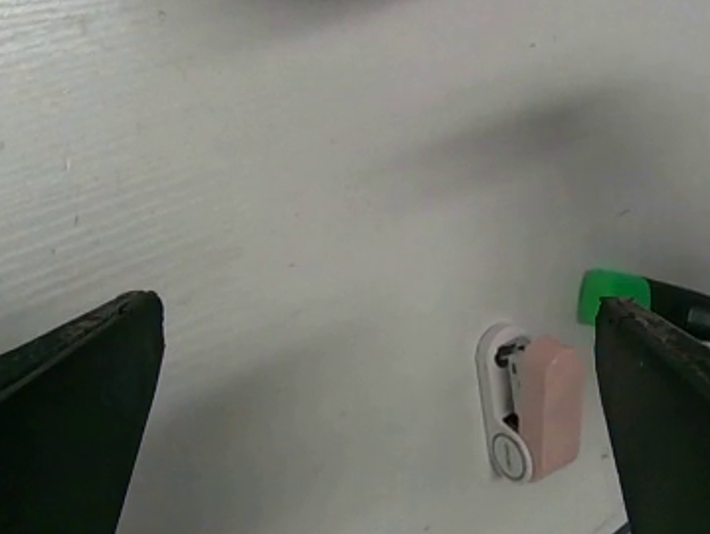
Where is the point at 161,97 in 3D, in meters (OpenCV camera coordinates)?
(-0.063, -0.055, 0.255)

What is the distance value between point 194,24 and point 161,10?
12mm

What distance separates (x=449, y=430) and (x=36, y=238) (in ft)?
0.60

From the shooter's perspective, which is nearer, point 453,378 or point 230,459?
point 230,459

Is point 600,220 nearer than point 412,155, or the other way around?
point 412,155

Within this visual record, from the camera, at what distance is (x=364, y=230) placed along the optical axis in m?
0.30

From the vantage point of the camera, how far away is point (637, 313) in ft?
0.42

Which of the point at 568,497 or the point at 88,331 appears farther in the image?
the point at 568,497

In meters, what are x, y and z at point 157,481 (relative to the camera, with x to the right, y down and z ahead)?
(-0.066, 0.072, 0.270)

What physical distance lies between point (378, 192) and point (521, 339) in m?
0.10

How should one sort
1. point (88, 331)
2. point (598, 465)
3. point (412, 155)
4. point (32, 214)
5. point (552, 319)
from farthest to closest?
point (598, 465), point (552, 319), point (412, 155), point (32, 214), point (88, 331)

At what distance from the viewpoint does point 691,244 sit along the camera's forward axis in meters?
0.40

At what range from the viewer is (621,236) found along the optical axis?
37.4 centimetres

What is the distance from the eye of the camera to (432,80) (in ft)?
1.01

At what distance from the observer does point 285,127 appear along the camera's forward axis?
27.9 cm

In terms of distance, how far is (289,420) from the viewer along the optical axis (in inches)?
11.52

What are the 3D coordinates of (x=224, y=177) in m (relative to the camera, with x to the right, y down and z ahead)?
(-0.044, -0.031, 0.269)

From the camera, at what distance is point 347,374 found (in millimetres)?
303

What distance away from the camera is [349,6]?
28.6 centimetres

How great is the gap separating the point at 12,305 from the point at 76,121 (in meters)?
0.06

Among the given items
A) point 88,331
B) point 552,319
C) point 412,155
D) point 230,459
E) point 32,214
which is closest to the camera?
point 88,331

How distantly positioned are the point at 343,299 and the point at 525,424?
0.311 ft

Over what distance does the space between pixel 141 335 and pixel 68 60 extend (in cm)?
13.2
